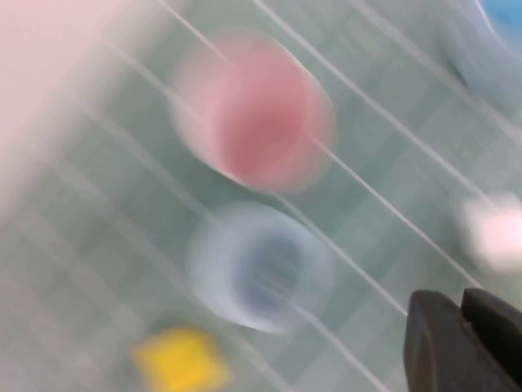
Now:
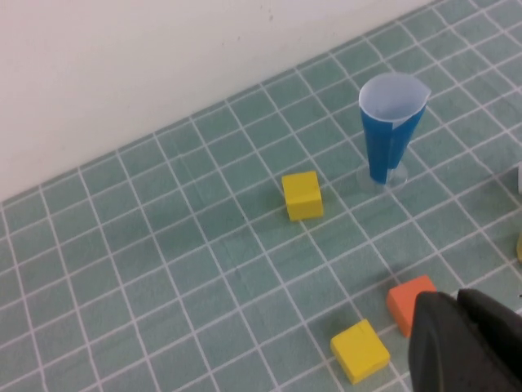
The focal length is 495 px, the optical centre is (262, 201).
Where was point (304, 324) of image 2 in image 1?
out of view
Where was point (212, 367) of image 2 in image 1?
out of view
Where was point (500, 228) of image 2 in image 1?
hidden
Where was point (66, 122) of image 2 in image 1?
out of view
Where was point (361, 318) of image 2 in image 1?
out of view
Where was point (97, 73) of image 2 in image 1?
out of view
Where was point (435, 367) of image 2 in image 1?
on the gripper
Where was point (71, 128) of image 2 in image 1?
out of view
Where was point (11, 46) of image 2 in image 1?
out of view
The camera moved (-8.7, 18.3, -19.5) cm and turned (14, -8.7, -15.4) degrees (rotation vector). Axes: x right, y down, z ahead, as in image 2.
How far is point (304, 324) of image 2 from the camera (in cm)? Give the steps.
Match in image 1: out of view, so can't triangulate
Depth by eye ~ 46.8 cm
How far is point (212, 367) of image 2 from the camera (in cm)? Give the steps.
Match in image 1: out of view, so can't triangulate
Depth by eye ~ 46.1 cm
